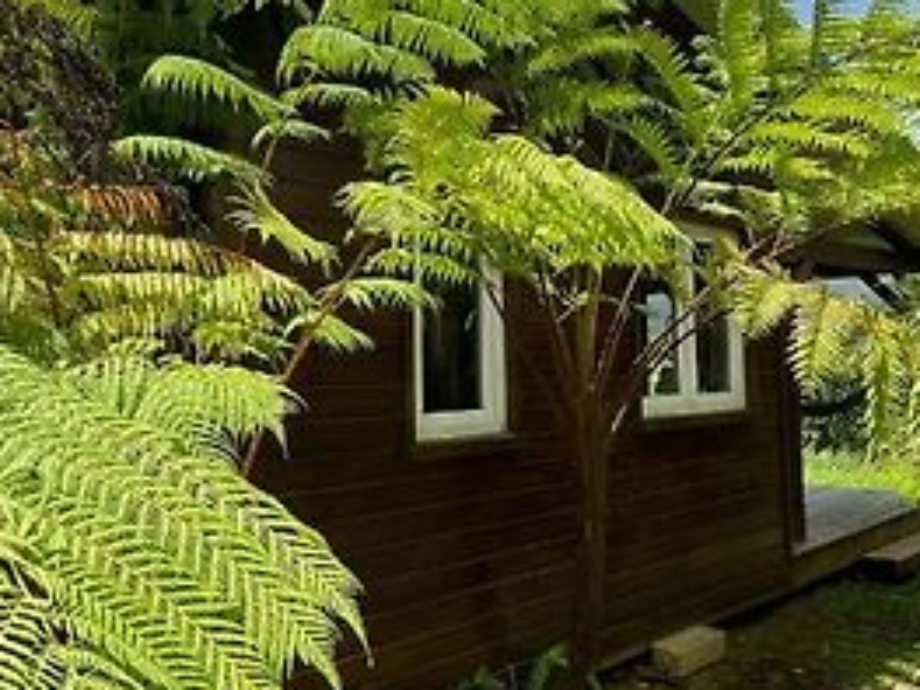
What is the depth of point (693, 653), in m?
4.799
